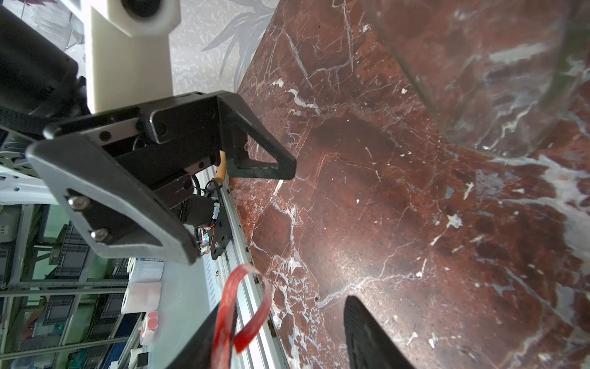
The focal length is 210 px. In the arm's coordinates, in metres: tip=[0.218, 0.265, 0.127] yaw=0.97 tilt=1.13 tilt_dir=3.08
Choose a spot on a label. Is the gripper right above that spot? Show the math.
Label: at (229, 301)
Where the gripper would land: (399, 297)
Gap right in the image ~ -0.011 m
Gap up in the image ~ 0.001 m
Image right, in the arm's axes = (cos(yaw), sin(yaw)) = (cos(0.97), sin(0.97)) = (0.565, 0.825)
Image up, in the arm's axes = (-sin(yaw), cos(yaw)) = (-0.825, 0.565)
Move = gap right * image right + gap up * image up = -0.011 * (0.565, 0.825) + 0.001 * (-0.825, 0.565) = (-0.007, -0.009) m
Target = tip + move = (0.218, 0.265) + (-0.007, -0.009) = (0.211, 0.256) m
Distance to move = sqrt((-0.007)**2 + (-0.009)**2) = 0.011 m
Lined up (within 0.02 m)? 0.011 < 0.02, so yes
